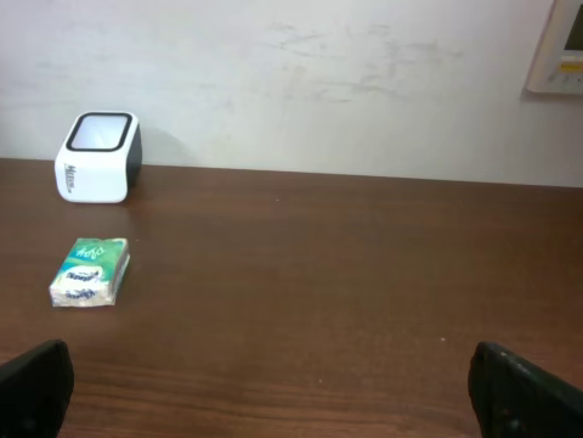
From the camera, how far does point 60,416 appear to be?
0.088 meters

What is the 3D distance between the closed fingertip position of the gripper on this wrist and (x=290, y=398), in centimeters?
20.6

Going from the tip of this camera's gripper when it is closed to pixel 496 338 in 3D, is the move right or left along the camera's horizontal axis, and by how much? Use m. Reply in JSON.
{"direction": "right", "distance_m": 0.181}

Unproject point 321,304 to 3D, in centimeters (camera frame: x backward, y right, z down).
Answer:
(-36.7, 2.7, 7.9)

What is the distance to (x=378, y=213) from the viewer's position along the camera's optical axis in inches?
20.79

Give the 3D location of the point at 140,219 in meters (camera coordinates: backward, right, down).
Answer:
(-0.475, -0.187, 0.001)

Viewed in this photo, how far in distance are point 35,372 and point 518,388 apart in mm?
97

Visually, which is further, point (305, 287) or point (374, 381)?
point (305, 287)

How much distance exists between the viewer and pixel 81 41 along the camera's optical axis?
0.534m

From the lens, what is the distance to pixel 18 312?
32.7 cm

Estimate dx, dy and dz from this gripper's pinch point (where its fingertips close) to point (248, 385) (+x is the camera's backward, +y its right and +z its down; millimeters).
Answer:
(-191, -25, 86)

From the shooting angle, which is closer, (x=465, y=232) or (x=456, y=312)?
(x=456, y=312)

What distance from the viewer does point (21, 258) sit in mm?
391

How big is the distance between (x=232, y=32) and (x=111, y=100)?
210mm

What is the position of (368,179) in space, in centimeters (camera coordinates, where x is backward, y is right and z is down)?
(-62.2, 11.9, -6.2)

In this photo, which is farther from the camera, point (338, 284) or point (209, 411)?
point (338, 284)

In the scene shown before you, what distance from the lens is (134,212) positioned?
489mm

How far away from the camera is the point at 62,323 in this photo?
320 mm

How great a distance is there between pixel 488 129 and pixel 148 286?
0.525 metres

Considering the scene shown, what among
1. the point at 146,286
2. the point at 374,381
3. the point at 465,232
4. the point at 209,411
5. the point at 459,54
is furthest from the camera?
the point at 459,54

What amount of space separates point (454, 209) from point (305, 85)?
27.1 cm

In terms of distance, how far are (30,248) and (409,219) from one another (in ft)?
1.476

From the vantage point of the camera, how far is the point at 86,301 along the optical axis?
12.65 inches

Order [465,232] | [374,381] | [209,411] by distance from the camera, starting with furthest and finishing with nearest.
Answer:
[465,232], [374,381], [209,411]

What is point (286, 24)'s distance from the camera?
0.530 m

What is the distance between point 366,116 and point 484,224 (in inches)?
8.69

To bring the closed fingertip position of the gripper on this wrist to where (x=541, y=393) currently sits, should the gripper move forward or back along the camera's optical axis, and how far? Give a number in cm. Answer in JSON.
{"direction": "back", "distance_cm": 2.2}
